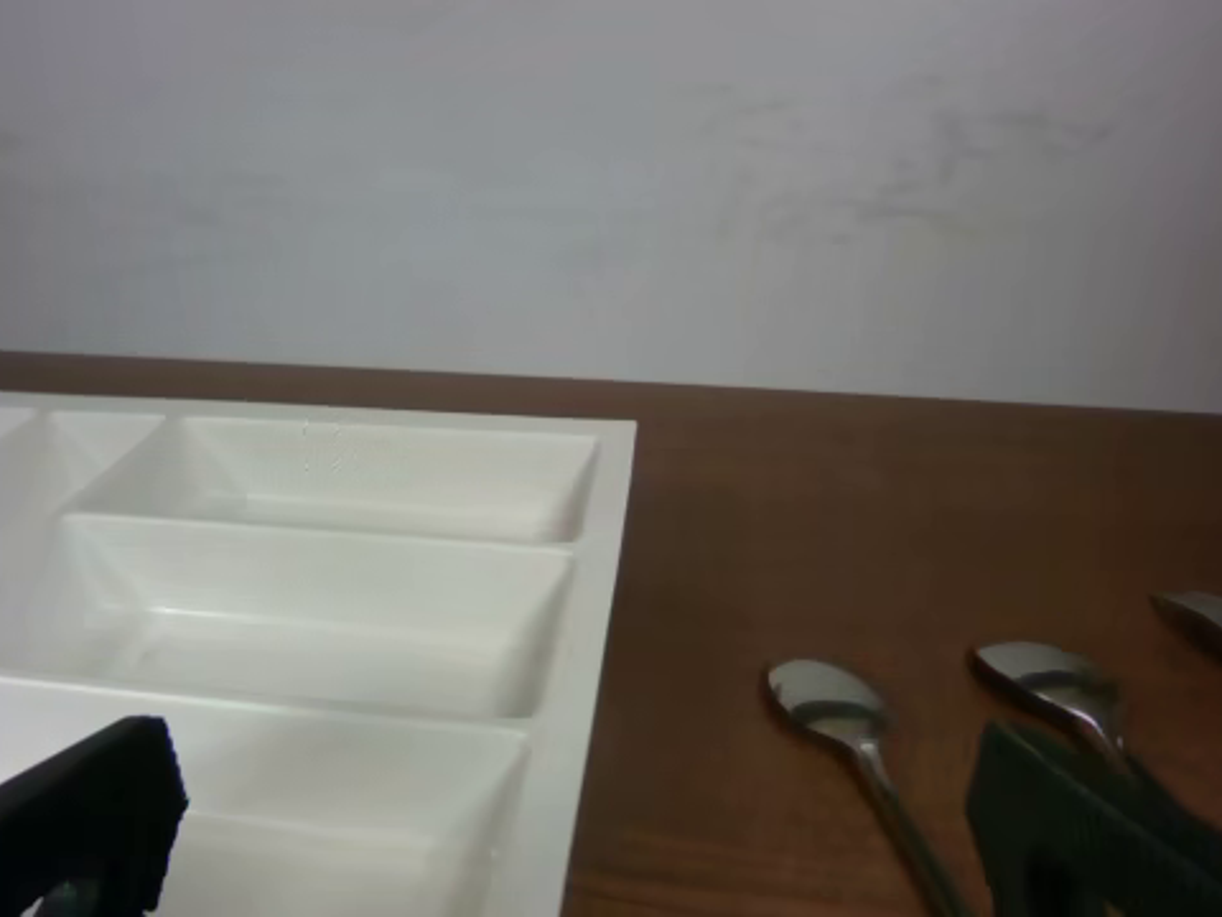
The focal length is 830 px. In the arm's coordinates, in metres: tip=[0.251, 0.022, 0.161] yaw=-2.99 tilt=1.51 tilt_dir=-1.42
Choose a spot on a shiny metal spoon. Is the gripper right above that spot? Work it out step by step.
Shiny metal spoon: at (1034, 673)
Going straight down, the gripper lands: below the image
Error right in the image ~ 0.194 m
Error up in the image ~ 0.192 m
Image right, in the arm's axes = (cos(yaw), sin(yaw)) = (cos(-2.99), sin(-2.99)) = (-0.989, -0.151)
Image up, in the arm's axes = (-sin(yaw), cos(yaw)) = (0.151, -0.989)
Move = error right * image right + error up * image up = 0.194 * (-0.989, -0.151) + 0.192 * (0.151, -0.989) = (-0.163, -0.219) m
Goal = tip + move = (0.251, 0.022) + (-0.163, -0.219) = (0.088, -0.197) m
Length of the move = sqrt((-0.163)**2 + (-0.219)**2) = 0.273 m
Lined up (within 0.02 m)? 0.273 >= 0.02, so no
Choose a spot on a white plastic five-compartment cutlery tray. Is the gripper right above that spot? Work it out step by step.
White plastic five-compartment cutlery tray: at (299, 576)
Going straight down, the gripper lands: below the image
Error right in the image ~ -0.123 m
Error up in the image ~ 0.237 m
Image right, in the arm's axes = (cos(yaw), sin(yaw)) = (cos(-2.99), sin(-2.99)) = (-0.989, -0.151)
Image up, in the arm's axes = (-sin(yaw), cos(yaw)) = (0.151, -0.989)
Move = error right * image right + error up * image up = -0.123 * (-0.989, -0.151) + 0.237 * (0.151, -0.989) = (0.157, -0.216) m
Goal = tip + move = (0.251, 0.022) + (0.157, -0.216) = (0.408, -0.194) m
Length of the move = sqrt(0.157**2 + (-0.216)**2) = 0.267 m
Lined up (within 0.02 m)? 0.267 >= 0.02, so no
